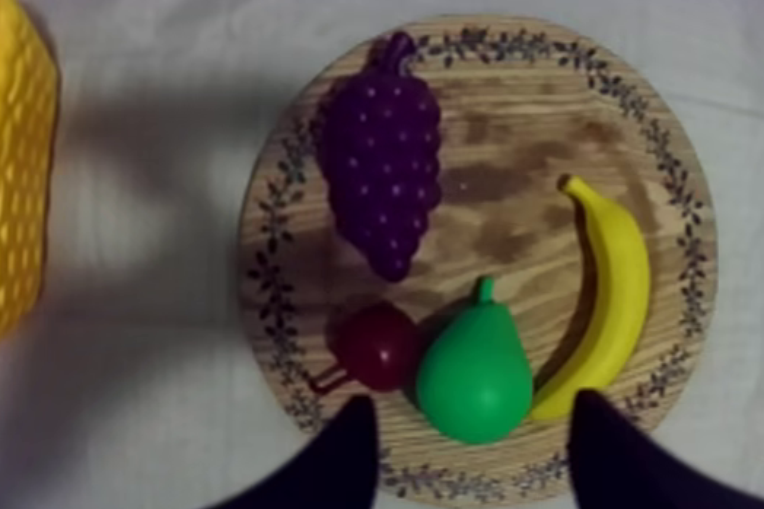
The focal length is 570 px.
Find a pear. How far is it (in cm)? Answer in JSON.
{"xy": [476, 377], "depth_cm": 31.0}
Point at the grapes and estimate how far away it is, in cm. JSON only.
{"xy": [381, 164], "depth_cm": 29.6}
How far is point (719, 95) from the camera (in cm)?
39.6
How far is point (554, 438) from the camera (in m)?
0.38
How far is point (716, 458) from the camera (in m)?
0.41
